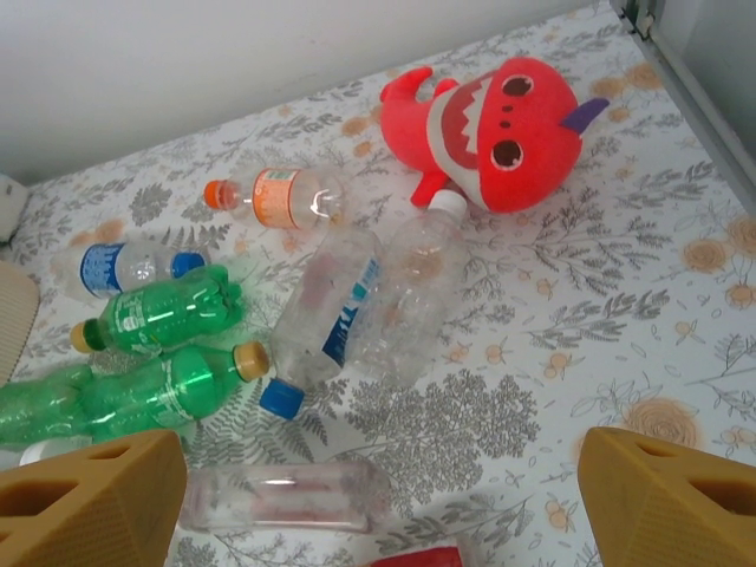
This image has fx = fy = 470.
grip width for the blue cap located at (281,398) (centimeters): 2.9
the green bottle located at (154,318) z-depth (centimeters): 40.0
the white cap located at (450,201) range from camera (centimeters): 38.6
